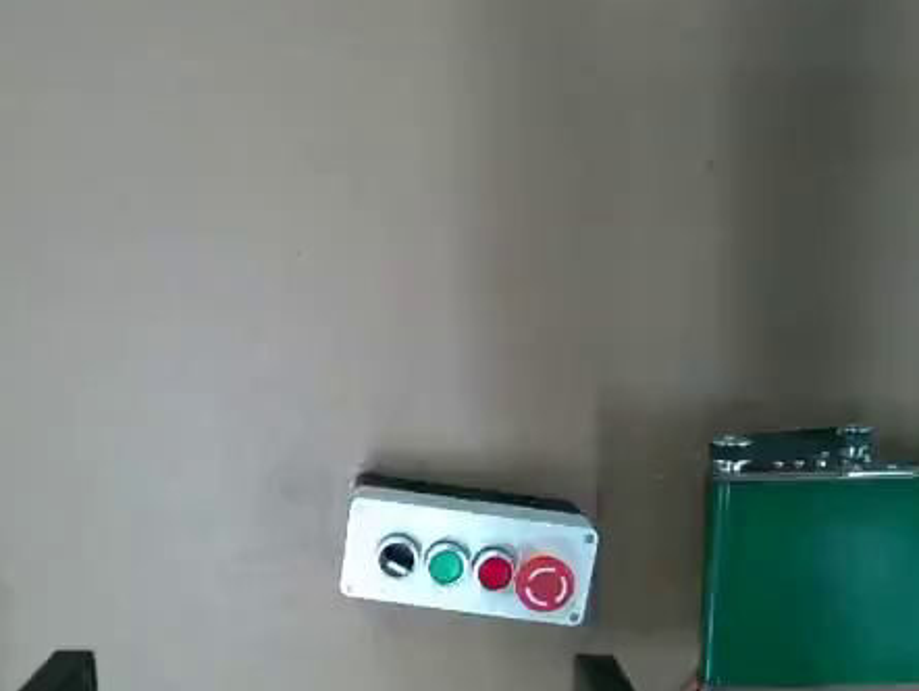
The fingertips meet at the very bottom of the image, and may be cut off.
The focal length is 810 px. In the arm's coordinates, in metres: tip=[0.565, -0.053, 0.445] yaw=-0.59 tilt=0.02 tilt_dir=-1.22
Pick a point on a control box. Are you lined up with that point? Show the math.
Control box: pixel (468, 560)
Spot straight below the gripper: (372, 389)
Error right in the picture: about 0.066 m
Error up in the picture: about -0.109 m
Picture right, in the arm's axes = (cos(yaw), sin(yaw)) = (cos(-0.59), sin(-0.59)) = (0.831, -0.556)
Picture up, in the arm's axes = (-sin(yaw), cos(yaw)) = (0.556, 0.831)
Move = error right * picture right + error up * picture up = 0.066 * (0.831, -0.556) + (-0.109) * (0.556, 0.831) = (-0.006, -0.127) m
Target = tip + move = (0.565, -0.053) + (-0.006, -0.127) = (0.559, -0.180) m
Distance to move = sqrt((-0.006)^2 + (-0.127)^2) = 0.127 m
Lined up (within 0.02 m)? 0.127 >= 0.02, so no
